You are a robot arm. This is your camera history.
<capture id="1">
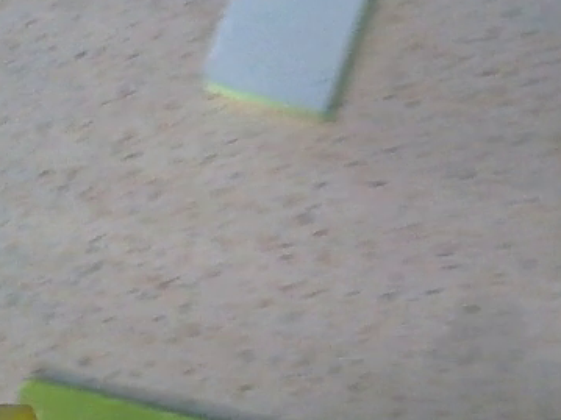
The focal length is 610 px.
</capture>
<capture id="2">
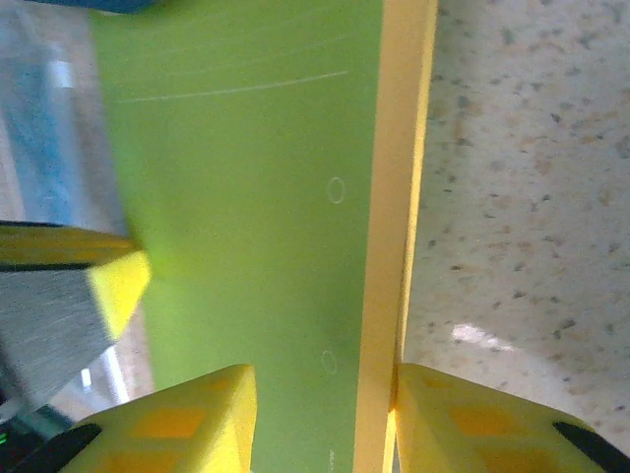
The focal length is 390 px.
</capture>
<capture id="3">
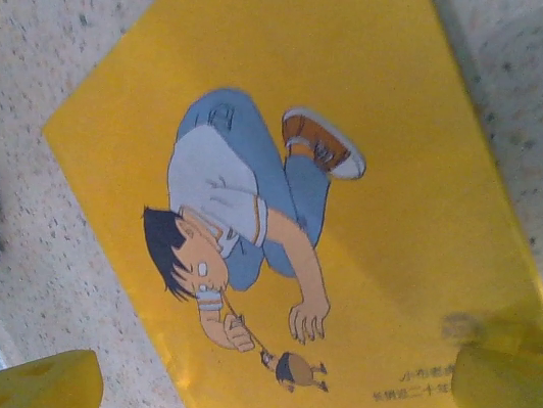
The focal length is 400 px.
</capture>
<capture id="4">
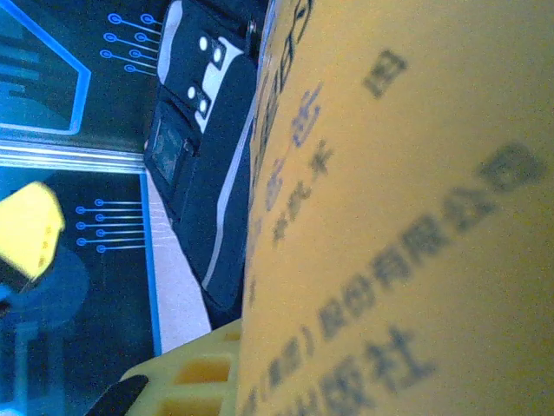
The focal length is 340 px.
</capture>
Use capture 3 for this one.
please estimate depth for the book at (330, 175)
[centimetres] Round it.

about 10cm

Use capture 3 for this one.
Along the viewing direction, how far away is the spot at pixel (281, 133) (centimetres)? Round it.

about 11cm

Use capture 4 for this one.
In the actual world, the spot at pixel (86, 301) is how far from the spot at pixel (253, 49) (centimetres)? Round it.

about 66cm

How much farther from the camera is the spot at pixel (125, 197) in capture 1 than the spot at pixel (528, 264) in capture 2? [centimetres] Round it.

15cm

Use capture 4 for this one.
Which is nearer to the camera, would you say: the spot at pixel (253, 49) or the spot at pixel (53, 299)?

the spot at pixel (253, 49)

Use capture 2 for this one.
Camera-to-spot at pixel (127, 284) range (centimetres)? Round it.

about 16cm

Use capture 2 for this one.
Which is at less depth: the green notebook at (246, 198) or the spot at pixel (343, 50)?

the spot at pixel (343, 50)

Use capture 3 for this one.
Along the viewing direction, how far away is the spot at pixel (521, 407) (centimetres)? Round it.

about 7cm

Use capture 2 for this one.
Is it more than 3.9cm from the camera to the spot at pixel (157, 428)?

yes

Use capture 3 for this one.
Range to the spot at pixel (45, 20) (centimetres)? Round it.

about 15cm

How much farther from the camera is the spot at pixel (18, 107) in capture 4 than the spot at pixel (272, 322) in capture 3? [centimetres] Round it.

48cm

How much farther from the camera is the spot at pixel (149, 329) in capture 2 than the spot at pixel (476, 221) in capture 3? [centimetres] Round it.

11cm

